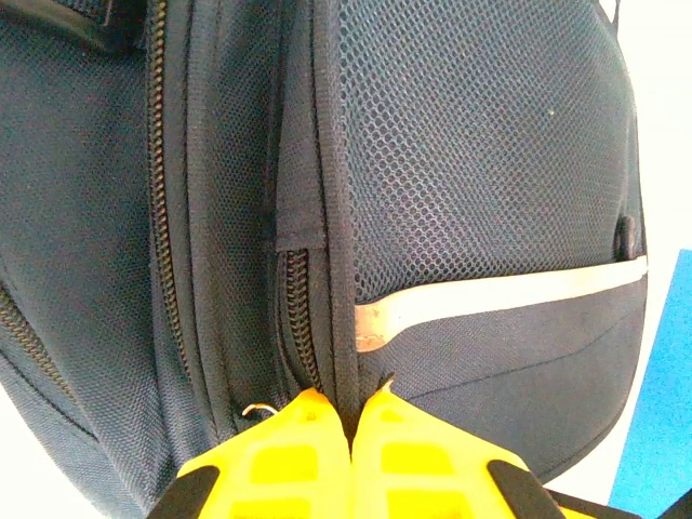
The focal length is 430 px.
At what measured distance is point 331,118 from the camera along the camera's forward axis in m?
0.089

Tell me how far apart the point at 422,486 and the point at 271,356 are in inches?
2.45

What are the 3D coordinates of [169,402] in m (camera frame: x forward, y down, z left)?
(0.115, 0.040, 0.049)

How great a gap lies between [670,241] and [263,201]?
2.392ft

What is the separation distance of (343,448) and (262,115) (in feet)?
0.251

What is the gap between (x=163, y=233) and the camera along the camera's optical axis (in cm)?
10.0

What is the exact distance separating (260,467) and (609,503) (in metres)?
0.758

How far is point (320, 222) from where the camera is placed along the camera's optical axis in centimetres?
9.1

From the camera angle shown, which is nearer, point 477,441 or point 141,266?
point 477,441

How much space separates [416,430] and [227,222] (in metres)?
0.064

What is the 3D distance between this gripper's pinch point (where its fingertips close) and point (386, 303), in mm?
27

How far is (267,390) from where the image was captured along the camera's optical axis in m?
0.115

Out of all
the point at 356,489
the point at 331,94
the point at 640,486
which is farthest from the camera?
the point at 640,486

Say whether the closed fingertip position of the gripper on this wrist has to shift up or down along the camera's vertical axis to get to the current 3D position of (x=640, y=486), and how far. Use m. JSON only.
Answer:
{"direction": "down", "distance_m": 0.292}

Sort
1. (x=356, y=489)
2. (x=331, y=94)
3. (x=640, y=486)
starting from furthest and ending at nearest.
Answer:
(x=640, y=486)
(x=331, y=94)
(x=356, y=489)

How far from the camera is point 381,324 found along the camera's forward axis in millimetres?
105

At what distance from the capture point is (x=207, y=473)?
0.062 meters

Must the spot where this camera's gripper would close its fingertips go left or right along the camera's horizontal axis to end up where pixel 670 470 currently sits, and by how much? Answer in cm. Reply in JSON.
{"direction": "right", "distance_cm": 44.7}

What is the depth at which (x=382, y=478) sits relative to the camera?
0.060 metres

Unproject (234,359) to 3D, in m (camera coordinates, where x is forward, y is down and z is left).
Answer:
(0.110, 0.027, 0.029)

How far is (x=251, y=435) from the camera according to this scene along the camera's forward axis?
73 millimetres

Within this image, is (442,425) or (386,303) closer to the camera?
(442,425)

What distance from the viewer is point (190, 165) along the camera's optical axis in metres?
0.097

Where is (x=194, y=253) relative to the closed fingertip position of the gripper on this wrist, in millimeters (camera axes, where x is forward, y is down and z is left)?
(7, -36, 38)

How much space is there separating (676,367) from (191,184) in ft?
2.415

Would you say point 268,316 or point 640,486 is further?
point 640,486

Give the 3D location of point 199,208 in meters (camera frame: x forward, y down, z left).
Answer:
(0.099, -0.011, 0.034)
